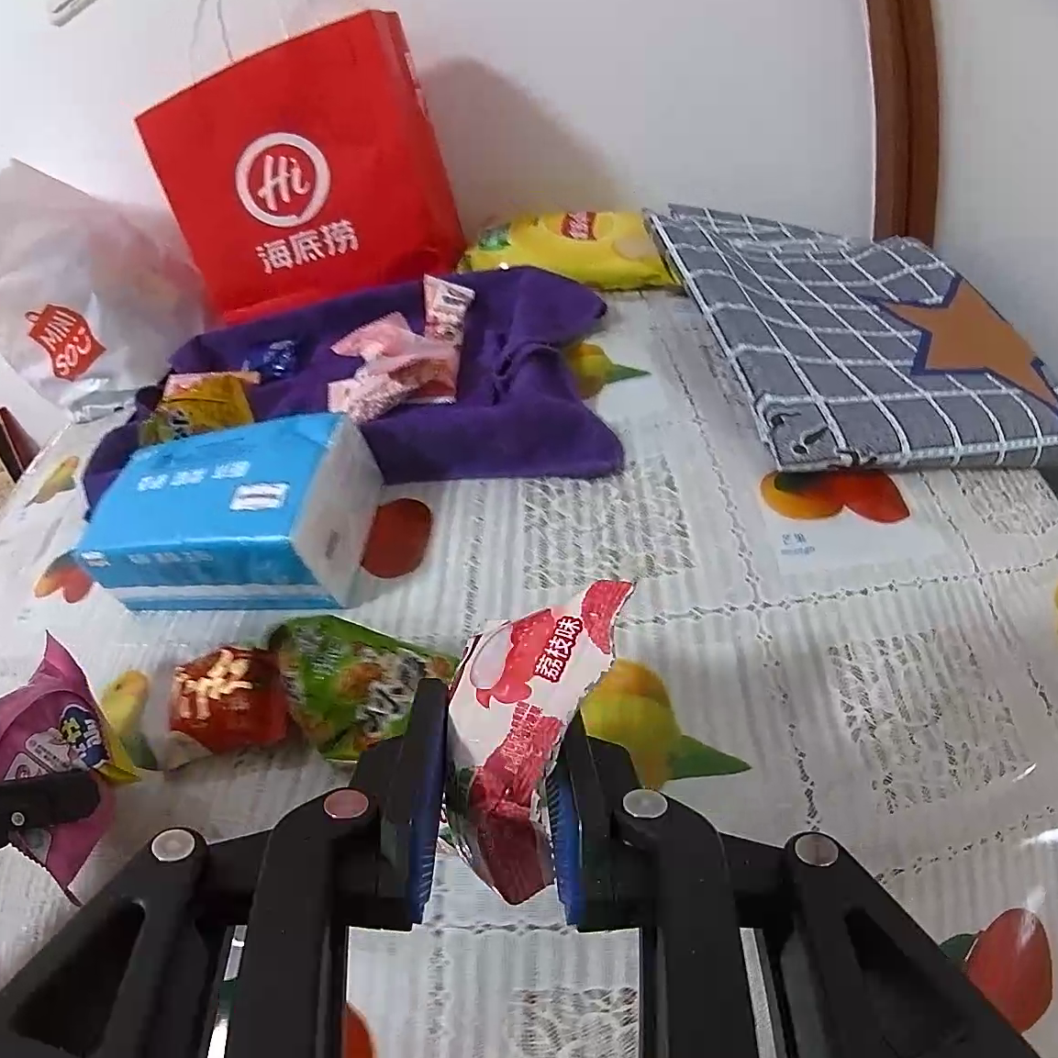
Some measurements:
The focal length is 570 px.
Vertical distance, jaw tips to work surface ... 7.4 cm.
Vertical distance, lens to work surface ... 19.3 cm.
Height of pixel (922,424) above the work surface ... 2.5 cm.
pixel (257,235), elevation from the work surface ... 11.4 cm.
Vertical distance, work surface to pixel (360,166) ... 14.6 cm.
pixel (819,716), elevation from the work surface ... 0.0 cm.
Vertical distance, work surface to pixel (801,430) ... 2.4 cm.
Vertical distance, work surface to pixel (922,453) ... 1.7 cm.
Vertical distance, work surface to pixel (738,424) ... 0.0 cm.
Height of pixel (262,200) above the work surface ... 14.3 cm.
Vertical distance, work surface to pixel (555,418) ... 2.4 cm.
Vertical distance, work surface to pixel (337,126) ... 18.4 cm.
